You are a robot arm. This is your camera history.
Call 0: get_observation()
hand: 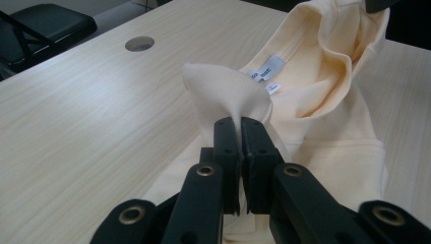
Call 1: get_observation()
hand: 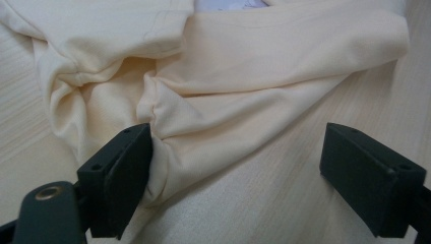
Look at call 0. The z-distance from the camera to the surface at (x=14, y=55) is 0.779 m.
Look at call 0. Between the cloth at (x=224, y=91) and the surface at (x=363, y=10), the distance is 0.175 m.
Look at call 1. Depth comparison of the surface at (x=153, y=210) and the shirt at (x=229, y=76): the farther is the shirt at (x=229, y=76).
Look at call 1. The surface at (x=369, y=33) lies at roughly 0.107 m from the camera.
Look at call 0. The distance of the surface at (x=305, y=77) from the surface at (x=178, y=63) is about 0.184 m.
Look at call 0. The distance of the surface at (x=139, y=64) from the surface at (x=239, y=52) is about 0.158 m.
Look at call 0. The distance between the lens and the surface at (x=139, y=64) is 0.336 m.
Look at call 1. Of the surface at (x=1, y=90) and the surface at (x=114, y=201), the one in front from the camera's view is the surface at (x=114, y=201).
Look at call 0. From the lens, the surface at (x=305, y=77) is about 0.252 m away.
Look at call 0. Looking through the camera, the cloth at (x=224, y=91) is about 0.150 m away.
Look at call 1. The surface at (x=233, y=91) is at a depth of 0.114 m.
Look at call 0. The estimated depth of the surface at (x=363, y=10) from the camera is 0.212 m.
